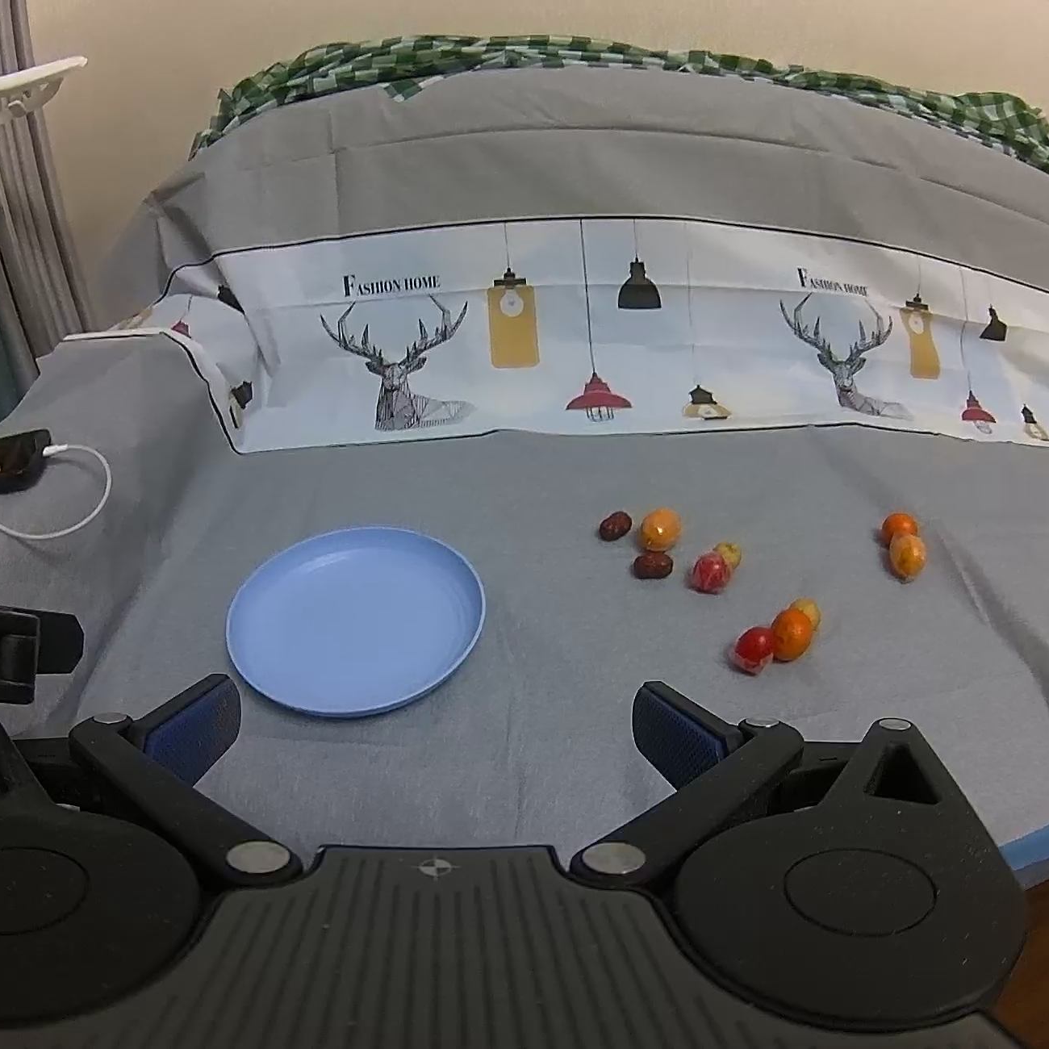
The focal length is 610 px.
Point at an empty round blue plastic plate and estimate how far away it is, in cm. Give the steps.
Position in the image: (355, 622)
Endpoints: (226, 641), (486, 604)
Apparent size = sqrt((486 - 226)**2 + (641 - 604)**2) = 263 px
Real size ~ 19.9 cm
Depth = focal length * real size / apparent size = 610 * 19.9 / 263 = 46.2 cm
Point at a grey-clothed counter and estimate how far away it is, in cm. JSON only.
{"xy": [524, 744], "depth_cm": 37.3}
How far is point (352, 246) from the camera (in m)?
0.73
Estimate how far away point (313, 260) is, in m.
0.73
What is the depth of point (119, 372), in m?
0.55
